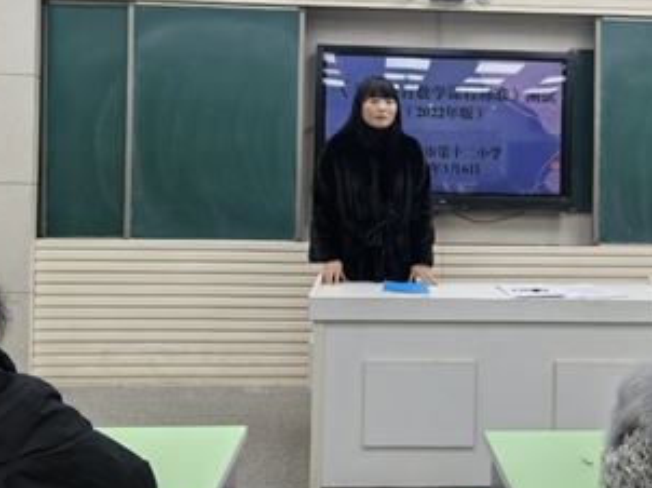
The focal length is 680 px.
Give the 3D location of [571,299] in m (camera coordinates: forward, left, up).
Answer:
(2.47, -0.91, -0.20)

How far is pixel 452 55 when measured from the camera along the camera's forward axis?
4.07m

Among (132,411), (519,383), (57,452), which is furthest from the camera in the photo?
(132,411)

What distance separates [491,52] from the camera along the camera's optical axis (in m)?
4.05

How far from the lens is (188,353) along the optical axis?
4.34 m

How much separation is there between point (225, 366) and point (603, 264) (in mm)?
2384

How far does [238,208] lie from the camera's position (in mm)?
4253

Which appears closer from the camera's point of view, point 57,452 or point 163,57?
point 57,452

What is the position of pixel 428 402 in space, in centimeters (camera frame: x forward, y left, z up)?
(254, -38, -57)

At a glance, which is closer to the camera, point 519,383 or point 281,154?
point 519,383

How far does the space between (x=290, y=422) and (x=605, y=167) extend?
7.79ft

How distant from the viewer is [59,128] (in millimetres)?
4278

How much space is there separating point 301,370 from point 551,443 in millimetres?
2673

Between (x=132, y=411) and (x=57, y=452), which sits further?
(x=132, y=411)

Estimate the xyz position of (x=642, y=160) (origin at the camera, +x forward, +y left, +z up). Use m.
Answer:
(4.03, -1.97, 0.51)

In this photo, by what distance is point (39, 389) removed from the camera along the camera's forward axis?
1.29m

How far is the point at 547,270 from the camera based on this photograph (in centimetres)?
414

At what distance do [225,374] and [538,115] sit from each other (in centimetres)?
248

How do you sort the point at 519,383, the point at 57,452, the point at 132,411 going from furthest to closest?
the point at 132,411 > the point at 519,383 > the point at 57,452

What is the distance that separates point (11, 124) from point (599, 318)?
11.3 feet

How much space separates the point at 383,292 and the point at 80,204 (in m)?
2.42

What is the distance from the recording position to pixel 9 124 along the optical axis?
13.8ft

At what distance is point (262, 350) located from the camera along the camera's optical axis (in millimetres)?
4308
